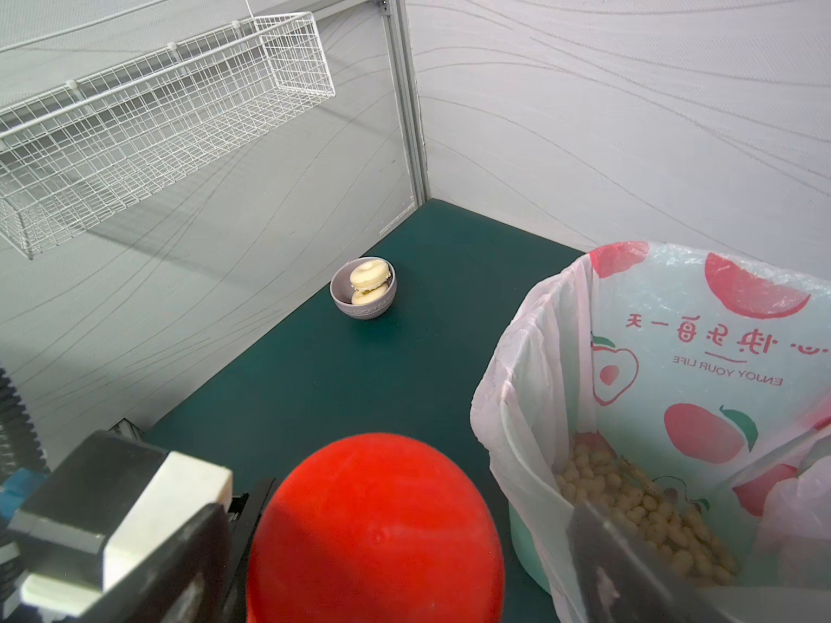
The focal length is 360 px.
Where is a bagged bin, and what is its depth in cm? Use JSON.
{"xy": [705, 359], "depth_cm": 28.6}
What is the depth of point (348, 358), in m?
0.61
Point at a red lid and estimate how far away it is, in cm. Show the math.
Pixel: (377, 567)
Edges: (253, 542), (498, 542)
Span in pixels = 498 − 253 = 245 px
True span ≈ 6.2 cm
Depth = focal length × true span ÷ span in pixels = 360 × 6.2 ÷ 245 = 9.1 cm
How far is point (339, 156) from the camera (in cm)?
72.6
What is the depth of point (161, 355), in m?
0.63
